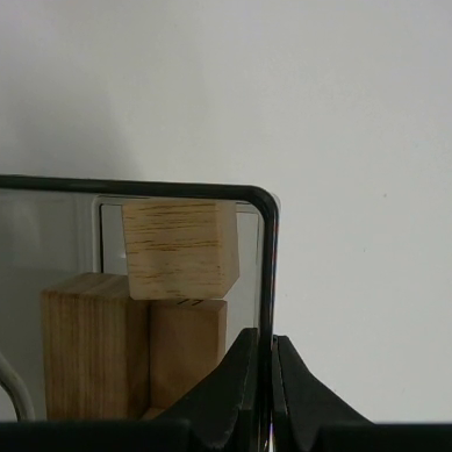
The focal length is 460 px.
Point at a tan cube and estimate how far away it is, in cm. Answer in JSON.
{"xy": [180, 241], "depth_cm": 11.6}
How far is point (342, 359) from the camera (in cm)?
33.9
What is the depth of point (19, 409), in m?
0.205
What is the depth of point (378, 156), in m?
0.340
